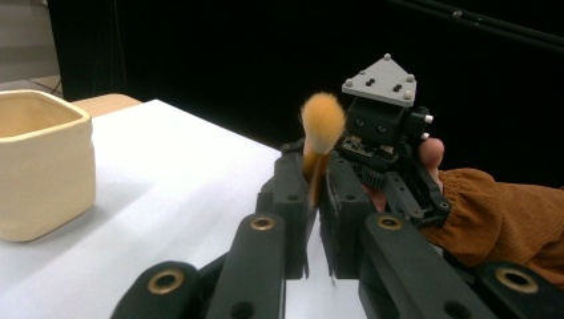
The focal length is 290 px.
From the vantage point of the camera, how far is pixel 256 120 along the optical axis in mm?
1041

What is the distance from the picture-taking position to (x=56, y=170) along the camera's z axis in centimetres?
24.8

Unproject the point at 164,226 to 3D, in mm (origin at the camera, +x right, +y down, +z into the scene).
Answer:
(-131, 74, 320)

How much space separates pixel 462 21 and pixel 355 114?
29.33 inches

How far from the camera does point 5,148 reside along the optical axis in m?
0.208

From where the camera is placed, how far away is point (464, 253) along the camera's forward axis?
0.954 ft

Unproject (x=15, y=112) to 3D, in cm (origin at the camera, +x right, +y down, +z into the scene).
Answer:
(-25.2, -4.5, 27.1)

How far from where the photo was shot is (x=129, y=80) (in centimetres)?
121.1

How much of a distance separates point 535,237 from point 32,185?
1.511 ft

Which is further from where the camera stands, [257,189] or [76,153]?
[257,189]

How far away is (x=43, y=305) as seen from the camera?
0.728 feet

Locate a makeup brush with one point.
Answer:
(322, 122)

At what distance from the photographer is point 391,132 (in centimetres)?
21.4

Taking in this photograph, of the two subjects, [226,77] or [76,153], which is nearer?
[76,153]

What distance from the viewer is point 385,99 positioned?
0.205 m

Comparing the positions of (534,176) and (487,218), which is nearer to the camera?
(487,218)

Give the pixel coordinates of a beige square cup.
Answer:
(40,165)

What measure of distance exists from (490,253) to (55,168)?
1.380 feet

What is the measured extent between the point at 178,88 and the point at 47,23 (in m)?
0.825
